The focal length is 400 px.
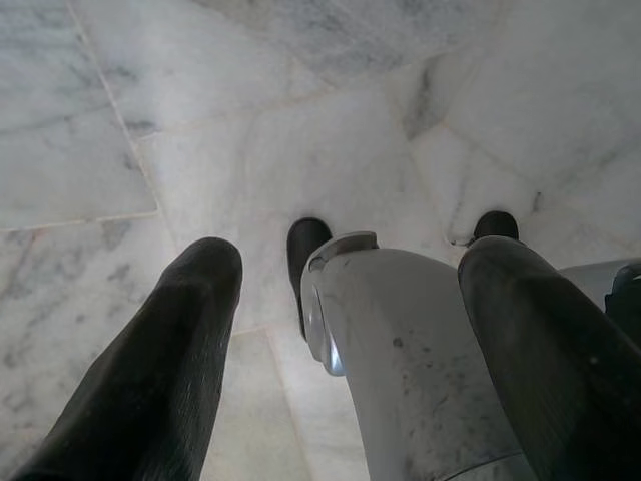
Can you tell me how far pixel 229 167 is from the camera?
592 mm

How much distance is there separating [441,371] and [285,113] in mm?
529

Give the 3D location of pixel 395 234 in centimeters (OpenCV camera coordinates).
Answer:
(11.1, -1.0, 62.5)

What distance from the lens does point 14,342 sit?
60.2 centimetres

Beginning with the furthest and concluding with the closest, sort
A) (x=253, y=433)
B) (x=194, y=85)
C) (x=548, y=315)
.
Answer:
(x=253, y=433) → (x=194, y=85) → (x=548, y=315)

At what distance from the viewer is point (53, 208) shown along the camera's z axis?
22.77 inches

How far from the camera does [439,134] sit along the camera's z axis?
605 millimetres

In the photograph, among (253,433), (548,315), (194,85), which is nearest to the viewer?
(548,315)

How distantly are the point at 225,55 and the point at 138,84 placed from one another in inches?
5.12

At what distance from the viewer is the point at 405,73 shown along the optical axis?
0.587 m

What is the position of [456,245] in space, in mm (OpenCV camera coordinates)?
(211, 5, 639)

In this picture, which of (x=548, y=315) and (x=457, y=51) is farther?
(x=457, y=51)

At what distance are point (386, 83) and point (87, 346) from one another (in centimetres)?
60.1

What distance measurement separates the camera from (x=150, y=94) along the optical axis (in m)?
0.569

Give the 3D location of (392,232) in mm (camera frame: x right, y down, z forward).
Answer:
(106, -13, 624)

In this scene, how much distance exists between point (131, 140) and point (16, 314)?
314 millimetres

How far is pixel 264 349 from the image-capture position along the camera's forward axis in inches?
25.50

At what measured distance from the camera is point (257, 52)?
22.37 inches

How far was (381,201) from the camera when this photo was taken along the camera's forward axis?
61.5cm

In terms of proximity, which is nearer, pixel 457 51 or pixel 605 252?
pixel 457 51

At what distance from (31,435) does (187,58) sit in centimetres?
62.2

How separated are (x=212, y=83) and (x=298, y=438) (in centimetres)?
57.1

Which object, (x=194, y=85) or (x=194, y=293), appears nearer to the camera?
(x=194, y=293)
